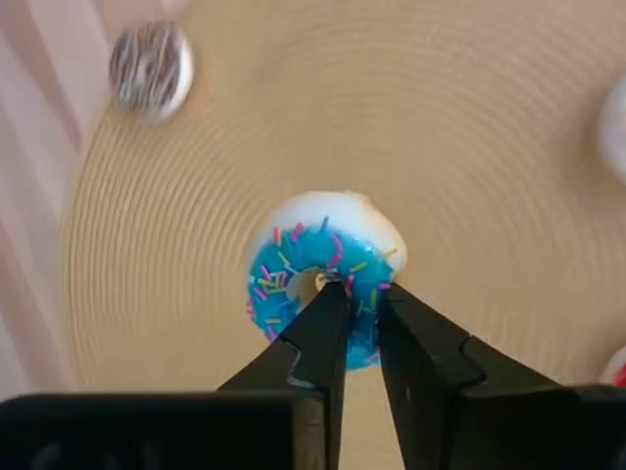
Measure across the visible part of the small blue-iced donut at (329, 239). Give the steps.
Real span ≈ 3.5 cm
Edge pixels: (252, 253), (383, 290)
Apparent span = √((383 - 252)² + (290 - 253)²) = 136 px
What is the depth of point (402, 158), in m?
0.198
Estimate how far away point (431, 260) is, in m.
0.195
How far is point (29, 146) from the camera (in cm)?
27.5
